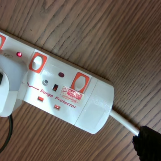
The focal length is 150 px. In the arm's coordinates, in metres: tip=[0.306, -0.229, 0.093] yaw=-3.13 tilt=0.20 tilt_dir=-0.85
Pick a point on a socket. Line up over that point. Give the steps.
Socket: pixel (60, 89)
Going straight down, the gripper lands at: (77, 92)
Offset right in the picture ≈ -0.020 m
Offset up in the picture ≈ 0.002 m
Picture right, in the arm's axes = (cos(yaw), sin(yaw)) = (cos(-3.13), sin(-3.13)) = (-1.000, -0.012)
Picture up, in the arm's axes = (-sin(yaw), cos(yaw)) = (0.012, -1.000)
Move = offset right × picture right + offset up × picture up = -0.020 × (-1.000, -0.012) + 0.002 × (0.012, -1.000) = (0.020, -0.002) m
Goal = tip + move = (0.306, -0.229) + (0.020, -0.002) = (0.326, -0.231) m
Length of the move = √(0.020² + (-0.002)²) = 0.02010 m
Lined up before the move (within 0.02 m)? 0.02010 ≥ 0.02, so no
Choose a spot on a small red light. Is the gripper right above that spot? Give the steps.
Small red light: pixel (19, 54)
Going straight down, the gripper lands at: (77, 92)
Offset right in the picture ≈ -0.070 m
Offset up in the picture ≈ 0.042 m
Picture right, in the arm's axes = (cos(yaw), sin(yaw)) = (cos(-3.13), sin(-3.13)) = (-1.000, -0.012)
Picture up, in the arm's axes = (-sin(yaw), cos(yaw)) = (0.012, -1.000)
Move = offset right × picture right + offset up × picture up = -0.070 × (-1.000, -0.012) + 0.042 × (0.012, -1.000) = (0.071, -0.041) m
Goal = tip + move = (0.306, -0.229) + (0.071, -0.041) = (0.377, -0.270) m
Length of the move = √(0.071² + (-0.041)²) = 0.082 m
Lined up (within 0.02 m)? 0.082 ≥ 0.02, so no
